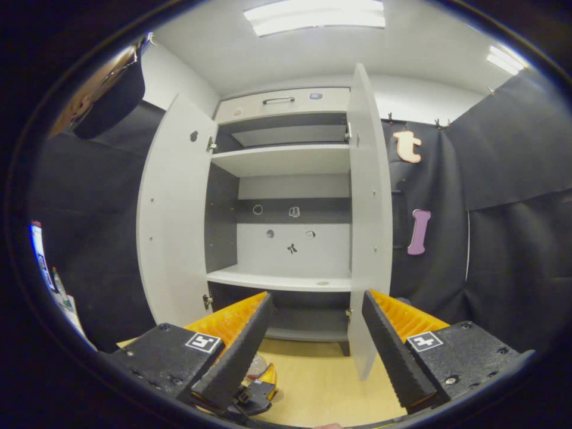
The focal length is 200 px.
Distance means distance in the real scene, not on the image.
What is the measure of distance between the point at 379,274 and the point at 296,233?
0.586m

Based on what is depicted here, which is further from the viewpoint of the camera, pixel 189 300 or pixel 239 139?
pixel 239 139

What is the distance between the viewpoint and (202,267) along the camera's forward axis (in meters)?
0.577

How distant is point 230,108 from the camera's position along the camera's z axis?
2.000 ft

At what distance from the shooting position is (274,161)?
657mm

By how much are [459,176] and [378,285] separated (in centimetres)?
115.8

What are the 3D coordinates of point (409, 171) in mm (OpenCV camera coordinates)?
(710, -297, 928)

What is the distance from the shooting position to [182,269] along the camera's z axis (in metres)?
0.479

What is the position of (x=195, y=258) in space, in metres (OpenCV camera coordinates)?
(-0.291, 0.155, 0.548)

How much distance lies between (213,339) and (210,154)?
648 millimetres

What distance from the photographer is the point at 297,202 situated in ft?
2.719

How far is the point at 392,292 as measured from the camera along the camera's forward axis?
3.028 ft

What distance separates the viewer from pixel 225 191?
75.1 centimetres

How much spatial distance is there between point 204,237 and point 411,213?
103.0 centimetres

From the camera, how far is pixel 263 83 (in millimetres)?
1632

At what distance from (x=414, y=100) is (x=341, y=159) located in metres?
1.225

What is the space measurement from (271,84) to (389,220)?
2195mm

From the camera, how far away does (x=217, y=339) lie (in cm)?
7.2

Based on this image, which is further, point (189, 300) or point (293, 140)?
point (293, 140)

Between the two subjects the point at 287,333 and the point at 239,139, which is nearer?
the point at 287,333

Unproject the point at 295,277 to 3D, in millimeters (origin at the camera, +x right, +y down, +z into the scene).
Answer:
(30, 253, 640)
